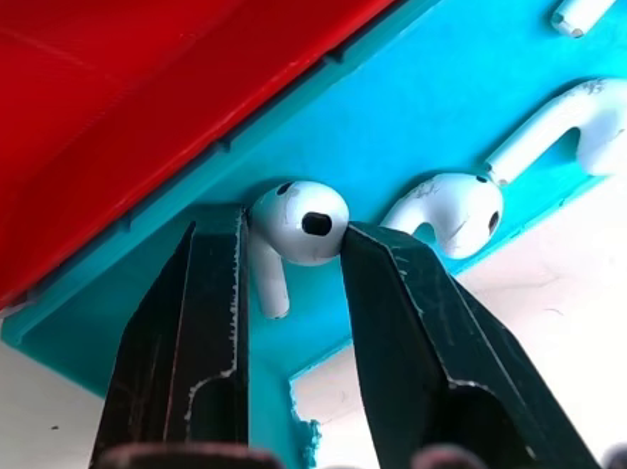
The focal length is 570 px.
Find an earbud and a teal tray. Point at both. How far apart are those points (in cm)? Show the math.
Earbud: pixel (460, 204), depth ≈ 10.0 cm
Teal tray: pixel (420, 95), depth ≈ 9.5 cm
Offset in the image plane ≈ 2.0 cm
Depth offset = 10.0 − 9.5 = 0.5 cm
Total distance = √(offset in the image plane² + depth offset²) = √(2.0² + 0.5²) = 2.1 cm
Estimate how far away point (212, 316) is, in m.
0.07
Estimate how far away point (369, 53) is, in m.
0.07
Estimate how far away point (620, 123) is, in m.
0.10
